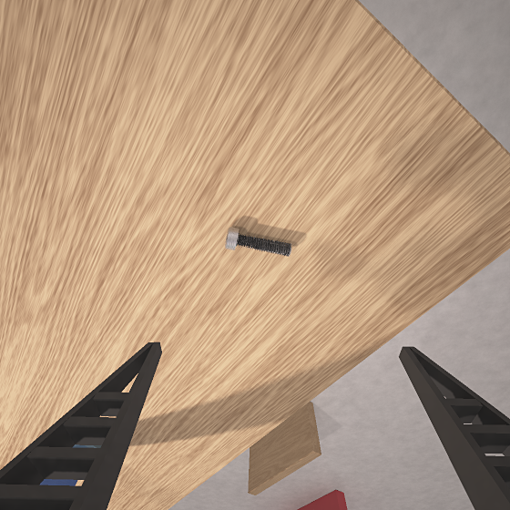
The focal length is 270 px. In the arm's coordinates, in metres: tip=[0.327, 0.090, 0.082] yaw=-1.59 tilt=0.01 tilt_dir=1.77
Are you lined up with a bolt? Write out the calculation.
Bolt: at (256, 243)
Where the gripper would land: (269, 197)
Error right in the picture ~ -0.010 m
Error up in the picture ~ -0.034 m
Picture right, in the arm's axes = (cos(yaw), sin(yaw)) = (cos(-1.59), sin(-1.59)) = (-0.019, -1.000)
Picture up, in the arm's axes = (-sin(yaw), cos(yaw)) = (1.000, -0.019)
Move = error right * picture right + error up * picture up = -0.010 * (-0.019, -1.000) + (-0.034) * (1.000, -0.019) = (-0.034, 0.011) m
Target = tip + move = (0.327, 0.090) + (-0.034, 0.011) = (0.293, 0.101) m
Distance to move = sqrt((-0.034)**2 + 0.011**2) = 0.036 m
Lined up (within 0.02 m)? 0.036 >= 0.02, so no
